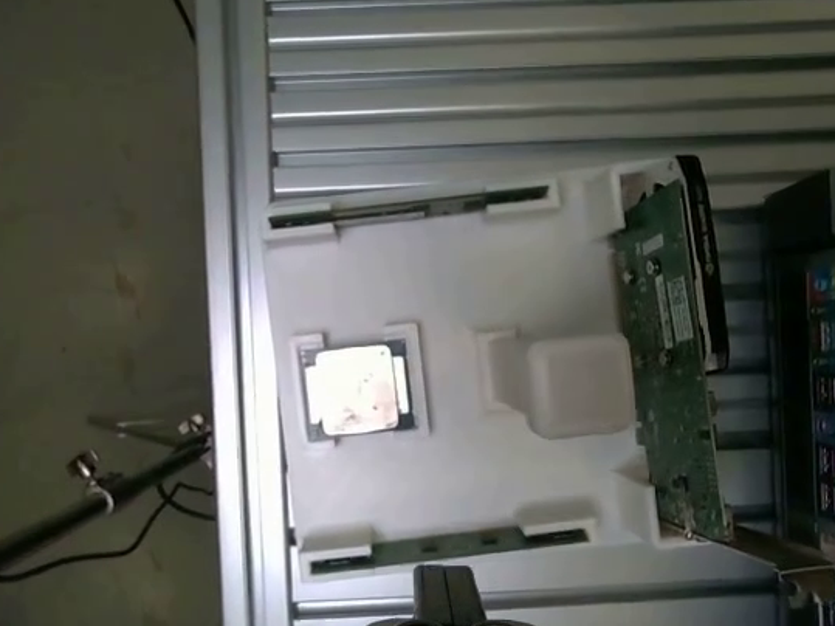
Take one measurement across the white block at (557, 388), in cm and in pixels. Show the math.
Physical size: about 2.8 cm
Endpoints: (556, 338), (558, 437)
Apparent size = sqrt((558 - 556)^2 + (437 - 338)^2) = 99 px
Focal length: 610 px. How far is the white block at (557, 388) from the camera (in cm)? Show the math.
Depth = focal length * physical size / apparent size = 610 * 2.8 / 99 = 17.3 cm
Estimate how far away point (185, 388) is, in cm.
119.4
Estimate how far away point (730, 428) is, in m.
0.324
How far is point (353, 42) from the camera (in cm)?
32.5
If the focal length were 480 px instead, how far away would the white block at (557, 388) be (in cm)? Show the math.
Depth = focal length * physical size / apparent size = 480 * 2.8 / 99 = 13.6 cm
